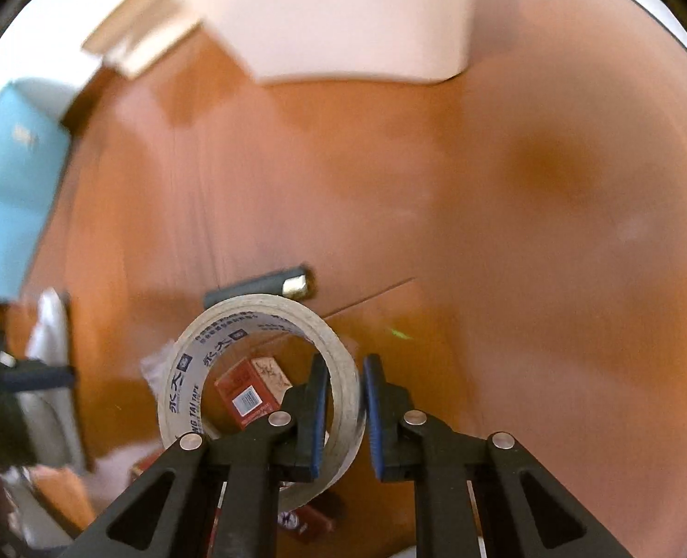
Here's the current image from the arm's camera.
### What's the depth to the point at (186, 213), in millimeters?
The point at (186, 213) sits about 214 mm away.

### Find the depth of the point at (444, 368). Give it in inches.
Close to 5.6 in.

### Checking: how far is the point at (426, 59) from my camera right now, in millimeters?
I'd say 146 mm.

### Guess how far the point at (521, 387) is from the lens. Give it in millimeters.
127 mm.

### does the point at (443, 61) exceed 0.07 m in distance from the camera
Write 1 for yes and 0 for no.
1

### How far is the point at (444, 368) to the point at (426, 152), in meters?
~0.131 m

